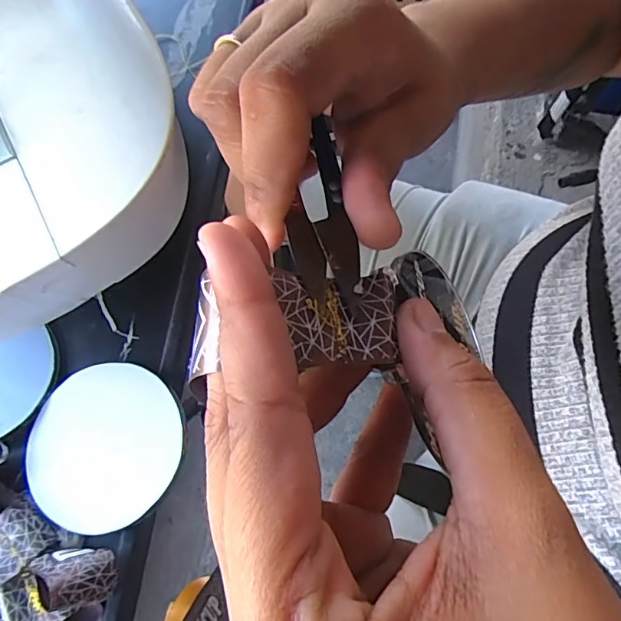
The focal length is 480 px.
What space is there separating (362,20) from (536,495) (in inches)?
4.89

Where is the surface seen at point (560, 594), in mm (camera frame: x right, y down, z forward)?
(45, 52, 87)

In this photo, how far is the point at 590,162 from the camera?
0.628 m

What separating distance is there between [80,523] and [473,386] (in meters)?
0.186

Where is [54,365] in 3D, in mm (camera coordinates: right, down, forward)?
(-124, 27, 232)

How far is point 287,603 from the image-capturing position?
0.257 ft

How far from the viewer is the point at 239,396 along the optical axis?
0.300ft

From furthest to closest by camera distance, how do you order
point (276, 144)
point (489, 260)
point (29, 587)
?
point (489, 260)
point (29, 587)
point (276, 144)

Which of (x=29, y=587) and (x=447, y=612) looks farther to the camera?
(x=29, y=587)

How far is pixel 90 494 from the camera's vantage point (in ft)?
0.698

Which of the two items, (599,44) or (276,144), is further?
(599,44)

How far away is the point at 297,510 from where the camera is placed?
0.278ft

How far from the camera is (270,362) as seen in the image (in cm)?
9.4

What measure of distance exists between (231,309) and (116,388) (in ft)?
0.501

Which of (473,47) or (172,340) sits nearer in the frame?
(473,47)

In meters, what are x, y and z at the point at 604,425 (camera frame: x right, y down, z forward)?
(0.128, 0.050, 0.208)

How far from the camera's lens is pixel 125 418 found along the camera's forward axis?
0.730 feet

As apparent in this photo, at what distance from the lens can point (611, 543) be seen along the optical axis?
0.228 m

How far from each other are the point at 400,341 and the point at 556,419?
17.9 cm

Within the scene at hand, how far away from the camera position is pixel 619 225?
0.617ft

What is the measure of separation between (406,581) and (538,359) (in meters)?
0.214

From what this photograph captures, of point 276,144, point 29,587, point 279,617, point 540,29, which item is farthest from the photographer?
point 540,29

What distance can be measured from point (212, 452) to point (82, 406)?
150mm
